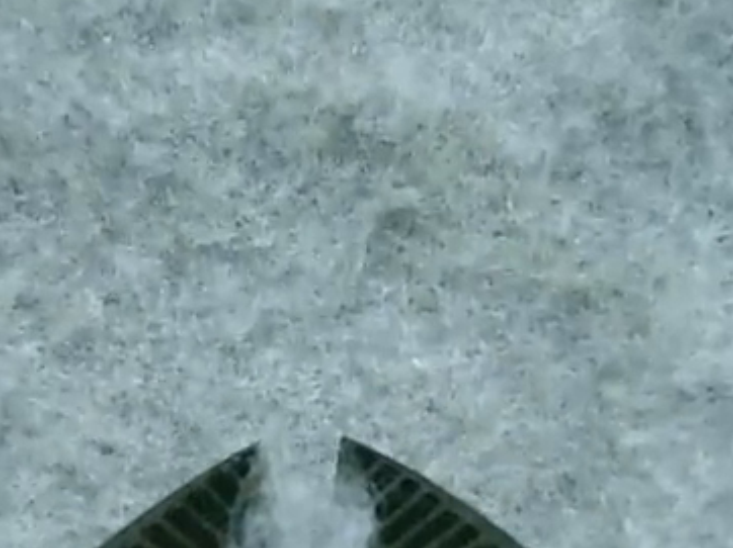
Looking at this photo, what's the depth of the spot at pixel 9,199 in centimeters?
Answer: That's 13.7 cm.
From the camera, how far is the spot at pixel 94,383 in centimeters?
Answer: The spot at pixel 94,383 sits about 13.4 cm away.
The spot at pixel 582,130 — depth in centimeters?
Answer: It's about 13.8 cm away.
